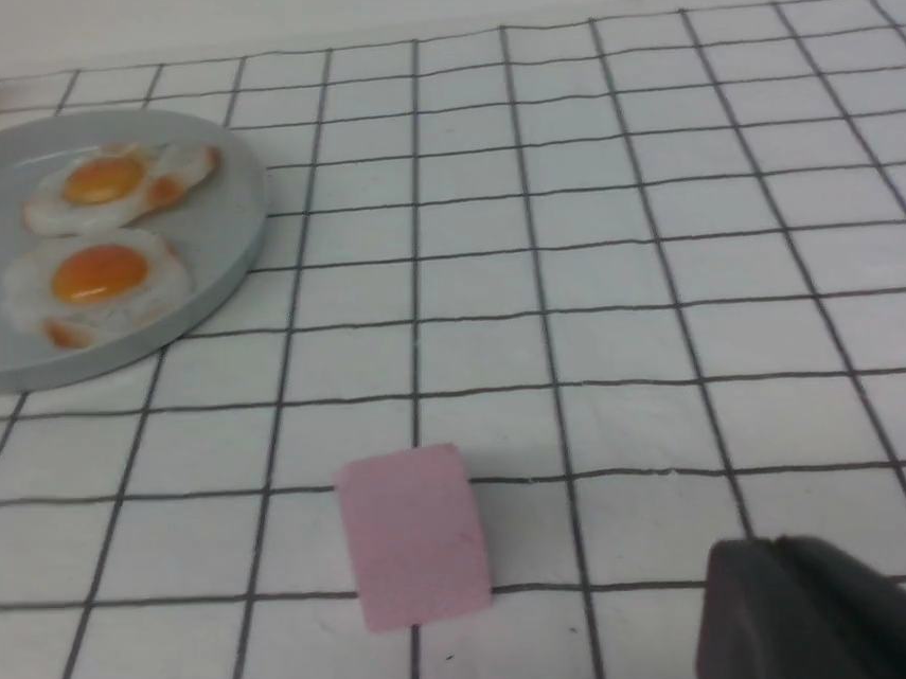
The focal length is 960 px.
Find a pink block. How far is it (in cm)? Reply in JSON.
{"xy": [409, 512], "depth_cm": 25.2}
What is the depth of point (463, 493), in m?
0.253
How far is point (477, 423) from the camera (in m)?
0.319
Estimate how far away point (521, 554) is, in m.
0.279
